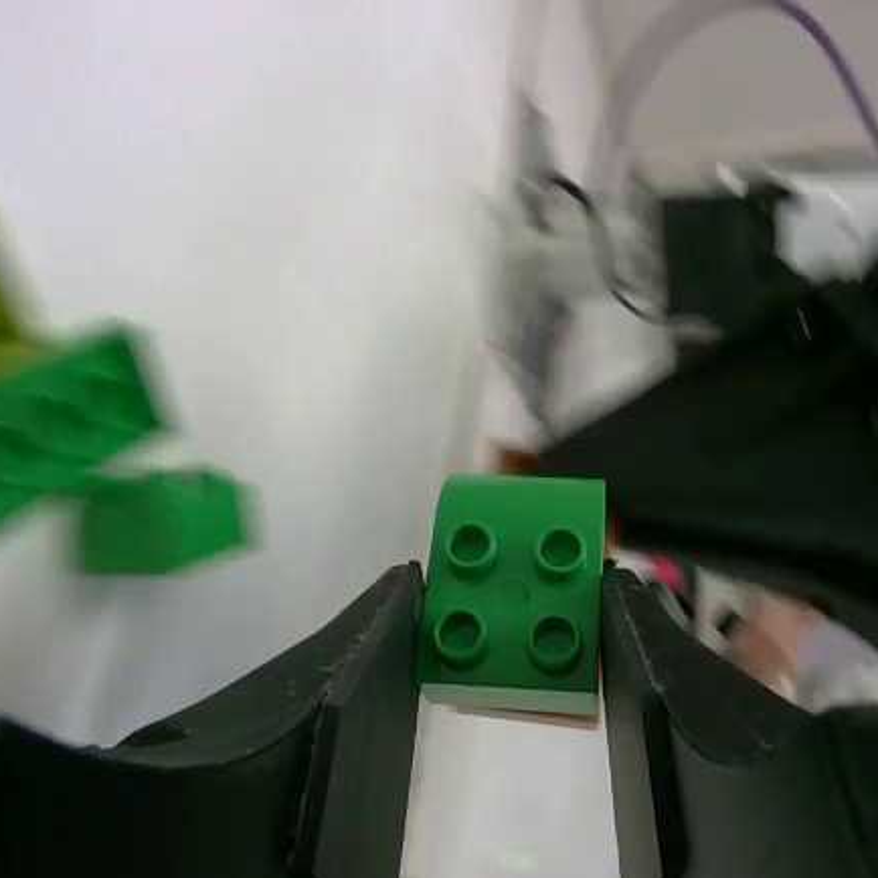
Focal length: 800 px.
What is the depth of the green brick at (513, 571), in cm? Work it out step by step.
Physical span ≈ 4.4 cm
Opposite edges: (505, 709), (520, 477)
Apparent span = √((520 - 505)² + (709 - 477)²) = 232 px
Depth = focal length × physical span / apparent span = 800 × 4.4 / 232 = 15.2 cm
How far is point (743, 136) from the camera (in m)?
0.81
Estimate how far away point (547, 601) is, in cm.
14.6
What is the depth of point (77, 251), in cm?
20.2
